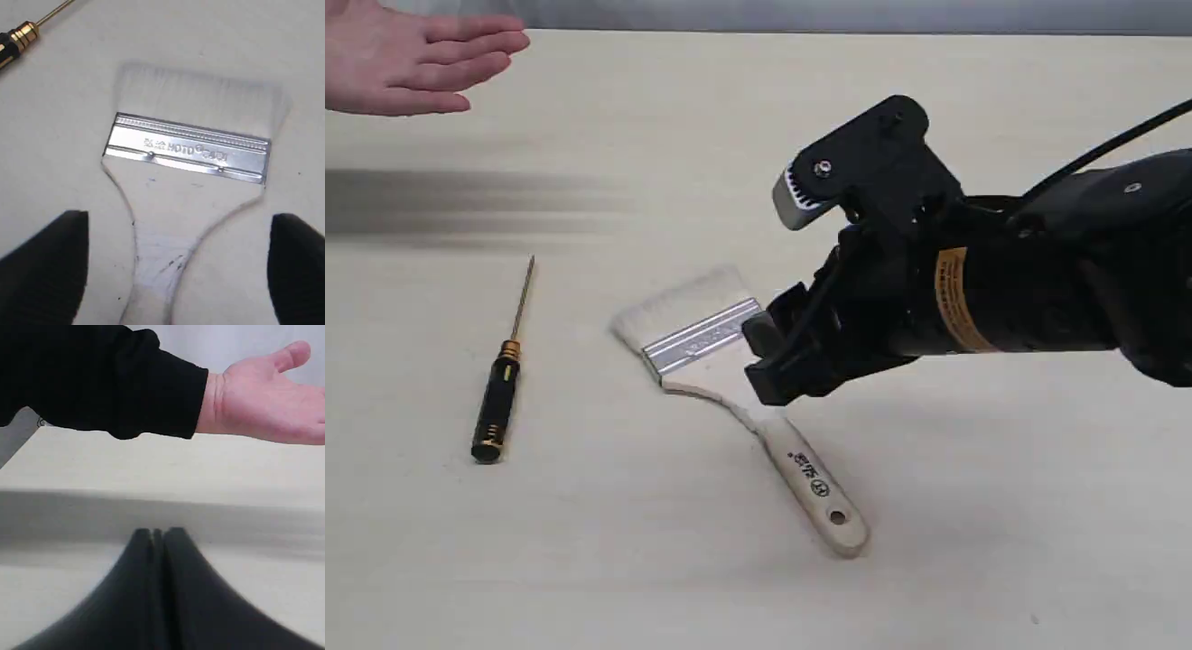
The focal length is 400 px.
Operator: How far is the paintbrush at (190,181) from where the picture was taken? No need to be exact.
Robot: Approx. 231mm
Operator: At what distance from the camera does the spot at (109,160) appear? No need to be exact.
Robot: Approx. 239mm
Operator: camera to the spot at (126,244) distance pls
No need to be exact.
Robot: Approx. 222mm
